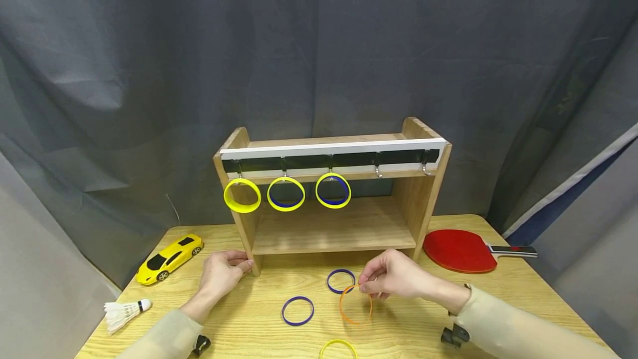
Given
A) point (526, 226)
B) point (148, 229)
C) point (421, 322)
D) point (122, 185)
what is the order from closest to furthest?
point (421, 322)
point (122, 185)
point (526, 226)
point (148, 229)

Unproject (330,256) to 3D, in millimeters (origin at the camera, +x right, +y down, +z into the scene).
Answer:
(53, 231, 652)

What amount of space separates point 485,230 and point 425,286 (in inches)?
17.14

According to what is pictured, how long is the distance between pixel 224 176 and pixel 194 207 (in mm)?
385

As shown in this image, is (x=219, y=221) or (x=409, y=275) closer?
(x=409, y=275)

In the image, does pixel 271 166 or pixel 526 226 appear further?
pixel 526 226

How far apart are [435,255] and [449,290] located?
27.2 centimetres

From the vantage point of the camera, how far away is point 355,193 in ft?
2.23

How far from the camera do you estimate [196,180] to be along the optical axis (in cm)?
67.0

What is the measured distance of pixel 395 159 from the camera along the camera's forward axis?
42.0 cm

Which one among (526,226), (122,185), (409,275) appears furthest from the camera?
(526,226)

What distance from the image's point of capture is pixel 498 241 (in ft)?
2.10

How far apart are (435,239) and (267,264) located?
0.46 metres

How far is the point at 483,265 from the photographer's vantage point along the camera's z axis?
1.899ft

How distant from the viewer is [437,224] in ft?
2.36

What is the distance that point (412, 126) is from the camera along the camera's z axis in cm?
50.8

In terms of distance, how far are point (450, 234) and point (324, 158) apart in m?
0.49

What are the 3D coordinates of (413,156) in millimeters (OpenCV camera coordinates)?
(180, -43, 425)

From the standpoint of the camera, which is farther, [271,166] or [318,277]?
[318,277]

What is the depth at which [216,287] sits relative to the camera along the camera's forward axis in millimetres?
467

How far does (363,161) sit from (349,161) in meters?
0.02

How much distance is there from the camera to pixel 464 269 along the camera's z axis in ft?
1.89

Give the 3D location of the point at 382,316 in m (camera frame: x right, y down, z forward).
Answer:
(0.149, 0.317, 0.506)
